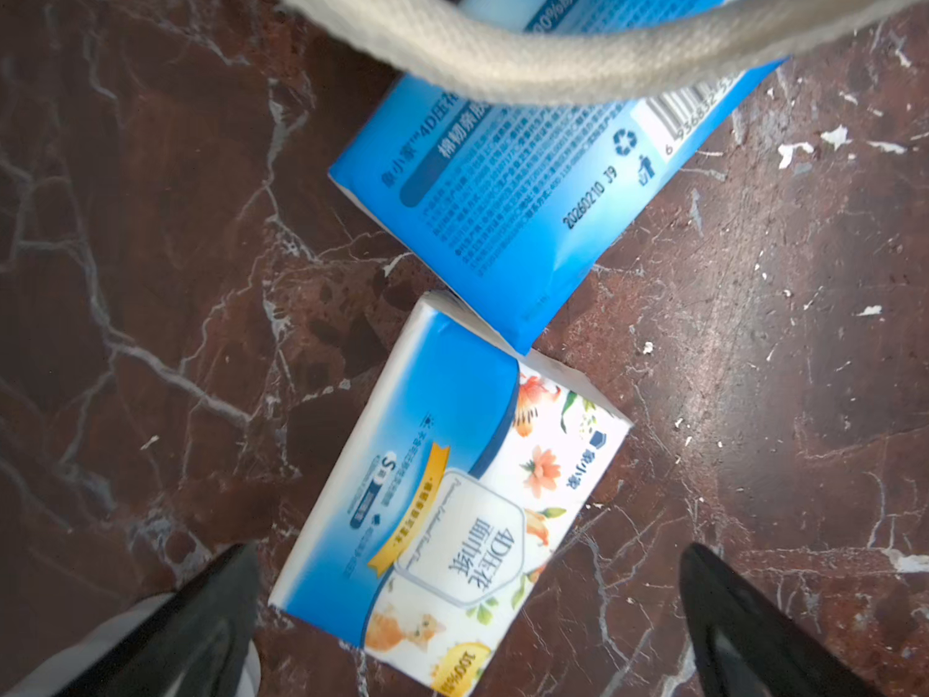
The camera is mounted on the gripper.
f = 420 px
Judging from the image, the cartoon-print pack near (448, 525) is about 0.129 metres long.
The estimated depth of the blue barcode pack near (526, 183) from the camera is 0.135 metres.
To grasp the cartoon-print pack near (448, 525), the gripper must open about 0.086 metres.
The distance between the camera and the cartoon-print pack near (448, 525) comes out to 0.155 metres.
